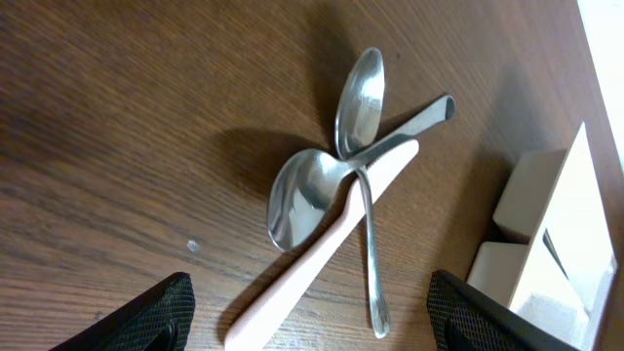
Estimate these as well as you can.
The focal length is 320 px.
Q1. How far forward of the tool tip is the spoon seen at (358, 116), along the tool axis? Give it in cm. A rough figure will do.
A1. Something like 10cm.

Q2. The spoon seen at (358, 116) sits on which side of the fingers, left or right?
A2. Easy: right.

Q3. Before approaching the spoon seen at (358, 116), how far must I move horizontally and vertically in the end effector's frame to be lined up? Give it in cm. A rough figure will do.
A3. Move 2cm right and 3cm up.

